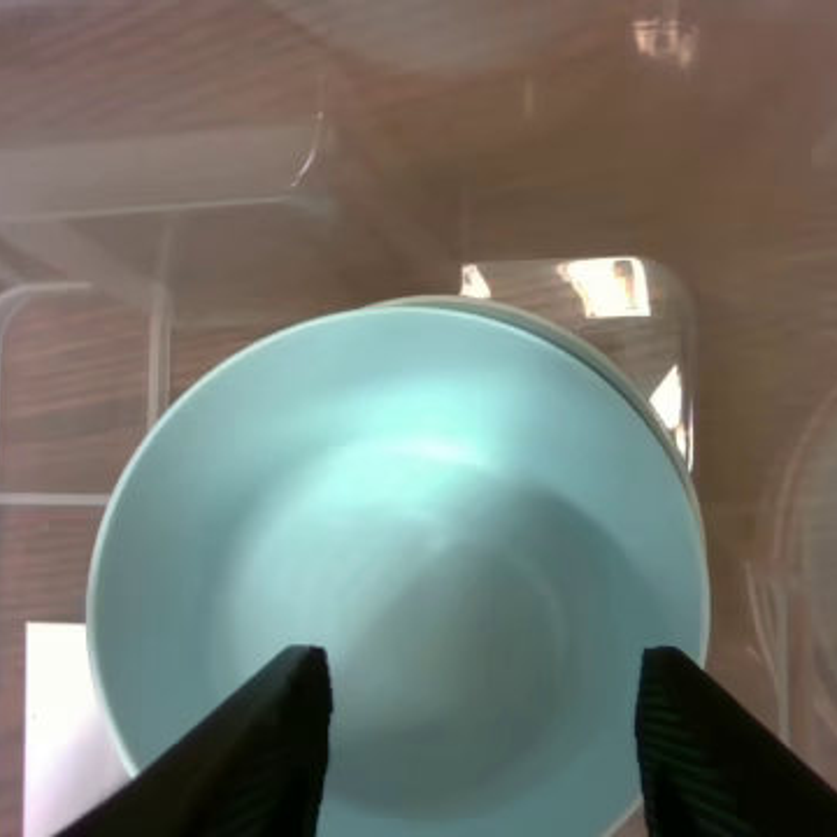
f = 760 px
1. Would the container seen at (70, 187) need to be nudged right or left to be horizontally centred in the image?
right
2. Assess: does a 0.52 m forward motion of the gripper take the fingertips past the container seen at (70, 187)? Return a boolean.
true
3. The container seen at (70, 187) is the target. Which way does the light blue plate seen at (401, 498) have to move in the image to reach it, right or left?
left
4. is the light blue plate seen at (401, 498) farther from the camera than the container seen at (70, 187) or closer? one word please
closer
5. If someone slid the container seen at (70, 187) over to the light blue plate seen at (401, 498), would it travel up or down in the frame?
down
